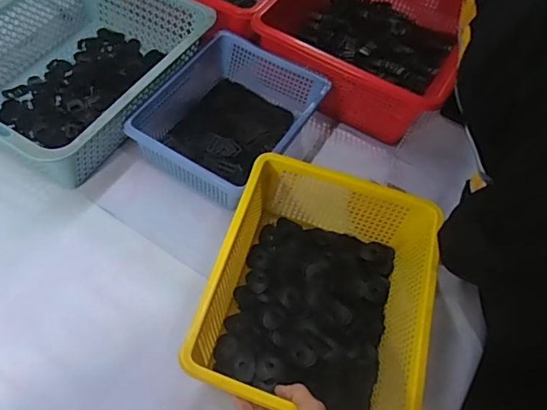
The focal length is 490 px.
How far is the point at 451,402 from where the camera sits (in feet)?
1.99

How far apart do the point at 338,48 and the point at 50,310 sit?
2.200 ft

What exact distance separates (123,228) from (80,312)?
0.14 metres

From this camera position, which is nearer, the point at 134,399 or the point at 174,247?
the point at 134,399

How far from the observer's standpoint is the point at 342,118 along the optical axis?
0.85m

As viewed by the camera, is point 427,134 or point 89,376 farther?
point 427,134

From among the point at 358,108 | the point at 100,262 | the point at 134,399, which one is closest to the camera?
the point at 134,399

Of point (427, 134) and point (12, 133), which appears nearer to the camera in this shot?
point (12, 133)

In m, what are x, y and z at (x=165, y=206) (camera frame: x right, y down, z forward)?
(-0.159, 0.002, 0.708)

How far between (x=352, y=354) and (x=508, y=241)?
0.833 feet

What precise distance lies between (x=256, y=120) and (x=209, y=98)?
0.308 feet

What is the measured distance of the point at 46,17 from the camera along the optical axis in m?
0.83

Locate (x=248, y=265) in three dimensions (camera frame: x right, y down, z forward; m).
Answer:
(-0.035, 0.082, 0.661)

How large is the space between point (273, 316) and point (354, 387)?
123 mm

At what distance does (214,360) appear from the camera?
57.8 cm

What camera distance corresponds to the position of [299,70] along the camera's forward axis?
79.0cm

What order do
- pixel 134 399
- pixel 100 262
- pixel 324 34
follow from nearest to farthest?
pixel 134 399 < pixel 100 262 < pixel 324 34

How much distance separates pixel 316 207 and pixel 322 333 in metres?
0.18

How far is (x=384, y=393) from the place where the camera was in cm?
58.4

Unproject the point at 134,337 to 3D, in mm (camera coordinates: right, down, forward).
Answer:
(-172, 164, 582)

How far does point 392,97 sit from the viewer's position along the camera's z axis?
755mm

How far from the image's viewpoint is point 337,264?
66.8cm

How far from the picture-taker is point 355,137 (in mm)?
838
